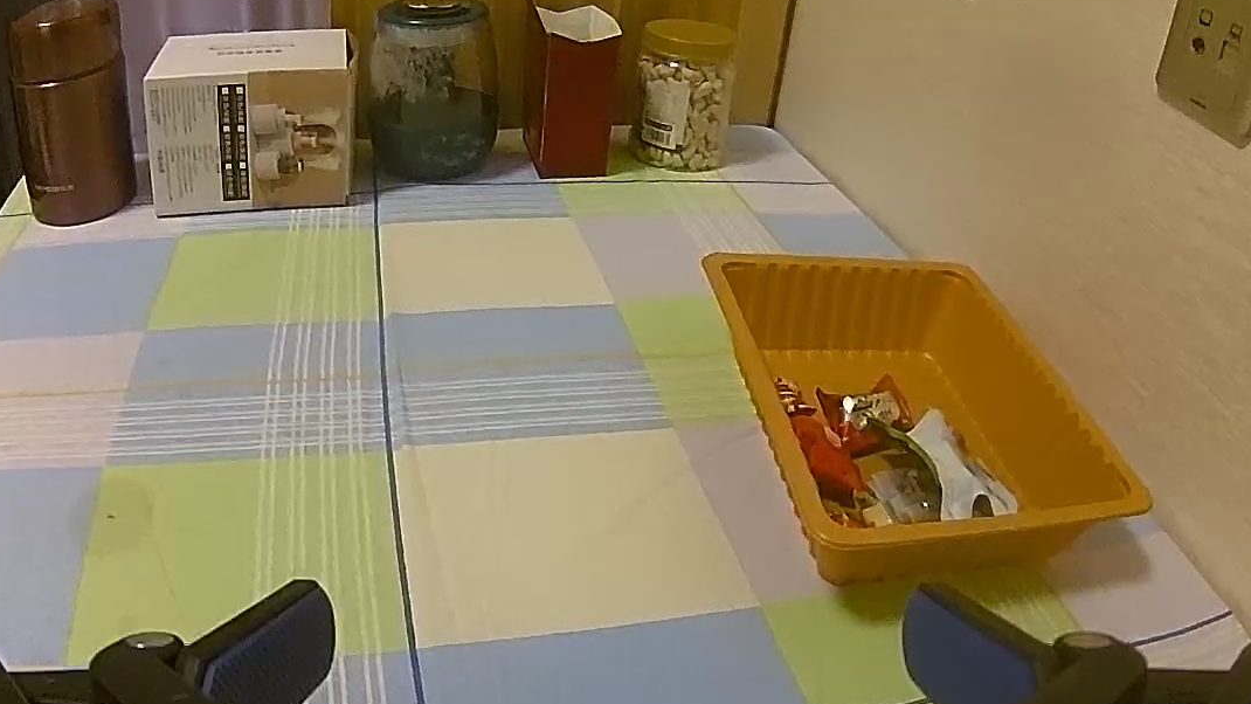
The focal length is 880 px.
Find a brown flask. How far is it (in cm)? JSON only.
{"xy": [68, 45], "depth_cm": 59.5}
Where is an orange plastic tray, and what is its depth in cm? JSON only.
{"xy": [841, 325], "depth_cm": 61.2}
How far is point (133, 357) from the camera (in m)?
0.540
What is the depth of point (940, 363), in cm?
61.7
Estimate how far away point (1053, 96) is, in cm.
56.1
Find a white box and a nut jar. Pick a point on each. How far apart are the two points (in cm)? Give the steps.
White box: at (249, 114), depth ≈ 66.9 cm
Nut jar: at (685, 66), depth ≈ 80.0 cm
Gap in the image plane ≈ 38.3 cm
Depth gap = 80.0 - 66.9 = 13.1 cm
Straight-line distance = sqrt(gap in the image plane^2 + depth gap^2) = sqrt(38.3^2 + 13.1^2) = 40.5 cm
